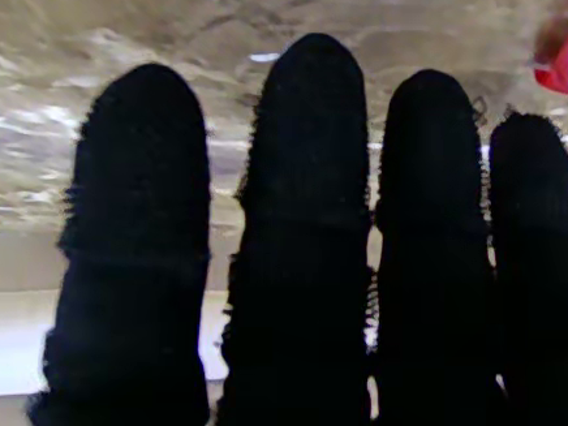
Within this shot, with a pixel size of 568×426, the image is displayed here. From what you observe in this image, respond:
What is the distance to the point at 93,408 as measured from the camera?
0.091 meters

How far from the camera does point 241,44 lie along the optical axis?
0.155m

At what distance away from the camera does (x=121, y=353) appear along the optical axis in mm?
91

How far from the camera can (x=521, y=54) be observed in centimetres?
14.3

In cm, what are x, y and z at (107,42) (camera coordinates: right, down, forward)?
(-3.7, -3.8, 16.1)

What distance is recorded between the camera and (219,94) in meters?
0.184

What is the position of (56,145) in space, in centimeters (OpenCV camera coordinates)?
(-6.8, -2.2, 23.2)

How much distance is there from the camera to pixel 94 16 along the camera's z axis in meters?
0.151

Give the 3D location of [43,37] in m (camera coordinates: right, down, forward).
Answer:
(-0.051, -0.039, 0.163)

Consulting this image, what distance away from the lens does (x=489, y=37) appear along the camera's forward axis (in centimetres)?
13.9

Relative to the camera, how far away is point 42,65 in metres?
0.177

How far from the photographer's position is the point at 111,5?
0.477 feet

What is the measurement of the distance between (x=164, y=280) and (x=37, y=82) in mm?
113
